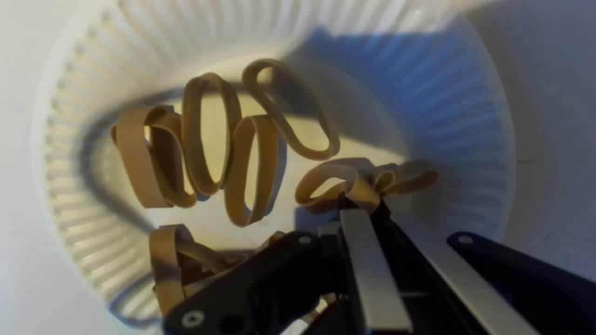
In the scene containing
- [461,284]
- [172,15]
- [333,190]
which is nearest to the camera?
[461,284]

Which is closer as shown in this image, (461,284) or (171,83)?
(461,284)

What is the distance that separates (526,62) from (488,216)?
74mm

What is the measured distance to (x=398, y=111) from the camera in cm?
16.2

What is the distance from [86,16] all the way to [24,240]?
13.3 cm

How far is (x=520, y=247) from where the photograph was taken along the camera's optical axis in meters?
0.188

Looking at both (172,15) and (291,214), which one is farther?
(291,214)

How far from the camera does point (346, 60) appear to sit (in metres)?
0.154

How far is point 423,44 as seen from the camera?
14.8 centimetres

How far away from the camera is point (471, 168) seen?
6.62 inches

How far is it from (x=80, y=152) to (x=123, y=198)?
3.0 centimetres

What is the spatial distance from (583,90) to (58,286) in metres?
0.301

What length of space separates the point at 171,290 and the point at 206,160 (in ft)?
0.209

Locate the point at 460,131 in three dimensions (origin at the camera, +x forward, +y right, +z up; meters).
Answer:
(0.162, 0.076, 0.018)

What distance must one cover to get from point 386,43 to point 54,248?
0.209m

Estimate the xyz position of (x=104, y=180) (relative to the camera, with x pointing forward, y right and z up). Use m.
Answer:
(0.172, -0.098, -0.006)

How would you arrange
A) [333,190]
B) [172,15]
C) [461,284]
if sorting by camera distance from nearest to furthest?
[461,284] < [172,15] < [333,190]

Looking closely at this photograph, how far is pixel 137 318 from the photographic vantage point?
0.194 m

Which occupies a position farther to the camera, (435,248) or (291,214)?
(291,214)

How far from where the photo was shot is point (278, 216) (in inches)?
7.14

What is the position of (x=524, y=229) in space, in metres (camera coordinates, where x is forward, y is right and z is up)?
(0.184, 0.121, -0.033)

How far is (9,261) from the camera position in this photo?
0.199 metres

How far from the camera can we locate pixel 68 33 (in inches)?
5.87
